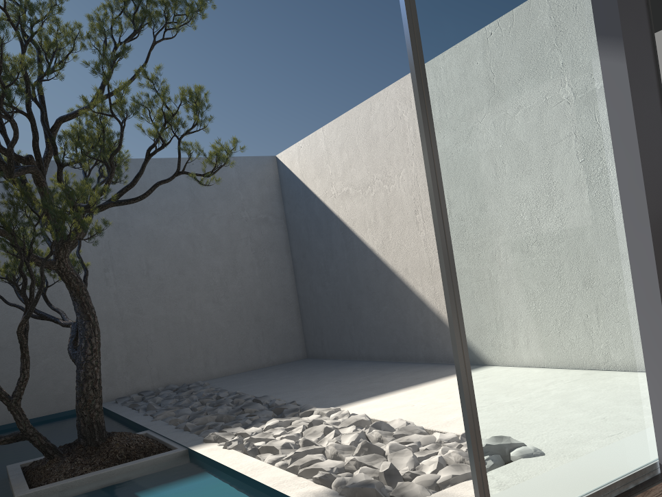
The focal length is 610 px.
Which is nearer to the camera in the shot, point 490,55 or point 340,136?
point 490,55

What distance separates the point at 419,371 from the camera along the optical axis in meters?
5.52

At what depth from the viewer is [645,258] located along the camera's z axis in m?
2.21

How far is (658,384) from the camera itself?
7.20ft

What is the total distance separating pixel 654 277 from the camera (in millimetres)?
2186

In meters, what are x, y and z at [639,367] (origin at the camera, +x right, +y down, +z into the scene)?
(1.16, 0.45, 2.25)

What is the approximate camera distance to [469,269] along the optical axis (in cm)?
187

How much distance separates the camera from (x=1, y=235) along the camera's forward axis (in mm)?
3736

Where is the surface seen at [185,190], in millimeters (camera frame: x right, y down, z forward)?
(-1793, -712, 7559)

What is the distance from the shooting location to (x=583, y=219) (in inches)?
85.8

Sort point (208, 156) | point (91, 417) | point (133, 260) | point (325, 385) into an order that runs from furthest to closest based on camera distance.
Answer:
point (133, 260) > point (325, 385) > point (91, 417) > point (208, 156)

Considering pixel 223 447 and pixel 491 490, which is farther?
pixel 223 447

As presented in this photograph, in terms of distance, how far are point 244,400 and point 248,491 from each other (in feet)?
8.00

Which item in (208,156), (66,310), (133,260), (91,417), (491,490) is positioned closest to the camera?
(491,490)

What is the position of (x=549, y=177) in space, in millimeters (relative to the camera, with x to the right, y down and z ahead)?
(757, -245, 2115)

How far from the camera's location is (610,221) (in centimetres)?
226

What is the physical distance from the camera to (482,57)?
6.61 feet

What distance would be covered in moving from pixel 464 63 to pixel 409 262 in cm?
416

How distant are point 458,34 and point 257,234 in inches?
243

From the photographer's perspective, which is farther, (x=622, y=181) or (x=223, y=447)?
(x=223, y=447)

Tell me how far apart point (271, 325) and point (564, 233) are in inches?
239

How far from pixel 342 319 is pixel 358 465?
14.4 ft

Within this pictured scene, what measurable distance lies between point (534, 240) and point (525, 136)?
0.35m
